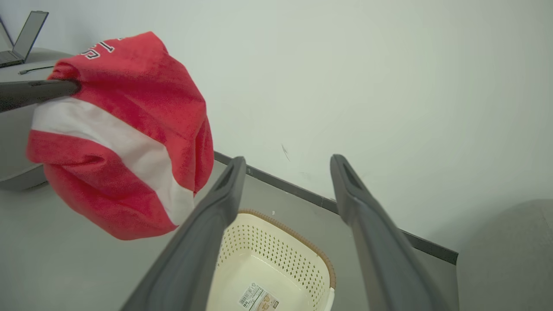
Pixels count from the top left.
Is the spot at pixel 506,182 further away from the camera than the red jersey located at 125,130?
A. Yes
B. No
A. Yes
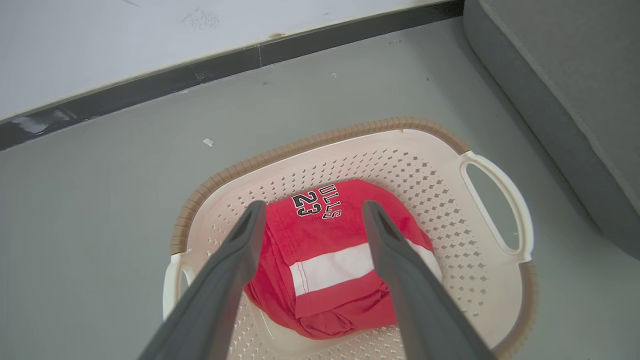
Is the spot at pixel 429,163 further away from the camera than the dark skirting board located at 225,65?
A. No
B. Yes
A. No
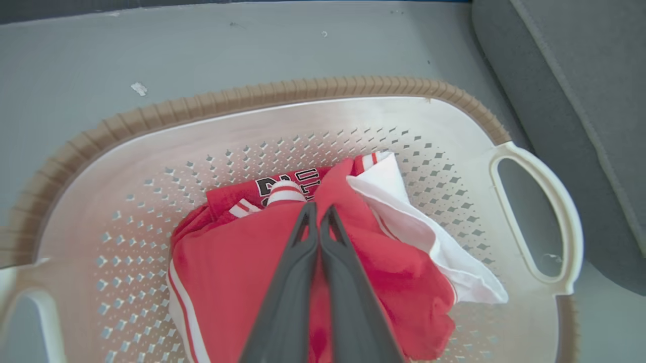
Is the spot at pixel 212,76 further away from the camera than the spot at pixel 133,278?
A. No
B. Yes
B. Yes
